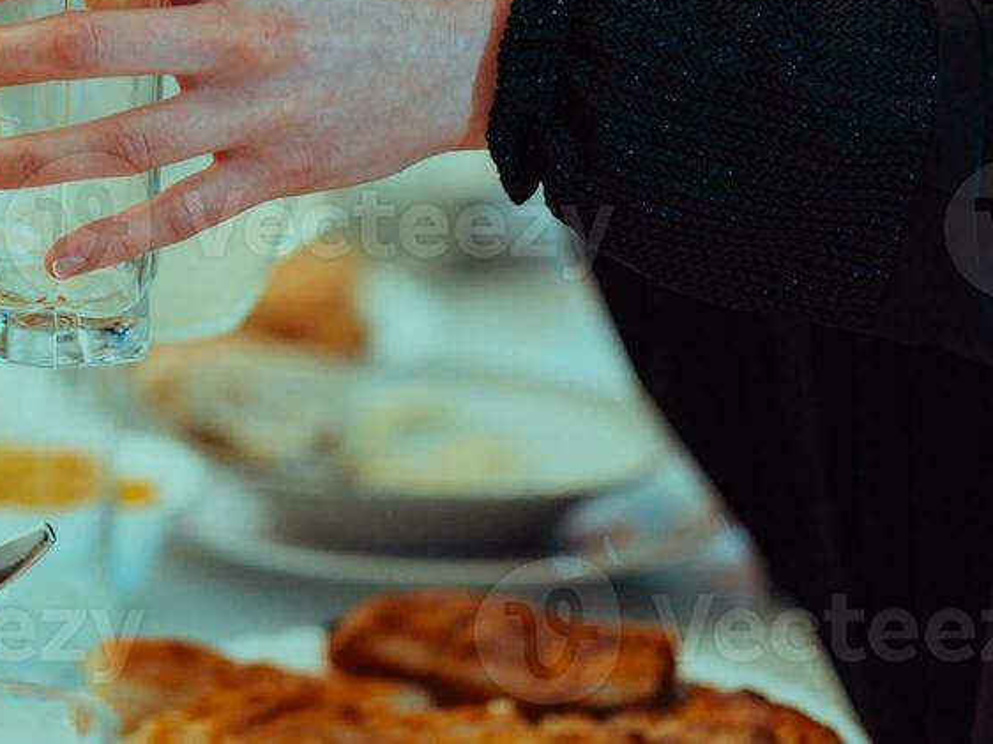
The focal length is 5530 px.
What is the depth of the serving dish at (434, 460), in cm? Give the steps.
Endpoints: (141, 398), (655, 466)
Actual size ≈ 20.8 cm
Size in the image = √((655 − 141)² + (466 − 398)²) = 518 px
Distance from the camera = focal length × actual size / size in the image = 5530 × 20.8 / 518 = 222.1 cm
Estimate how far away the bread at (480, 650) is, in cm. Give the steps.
Endpoints: (328, 633), (676, 665)
Actual size ≈ 11.5 cm
Size in the image = √((676 − 328)² + (665 − 633)²) = 349 px
Distance from the camera = focal length × actual size / size in the image = 5530 × 11.5 / 349 = 182.2 cm
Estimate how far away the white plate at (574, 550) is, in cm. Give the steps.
Endpoints: (174, 533), (729, 522)
Actual size ≈ 21.5 cm
Size in the image = √((729 − 174)² + (533 − 522)²) = 555 px
Distance from the camera = focal length × actual size / size in the image = 5530 × 21.5 / 555 = 214.2 cm
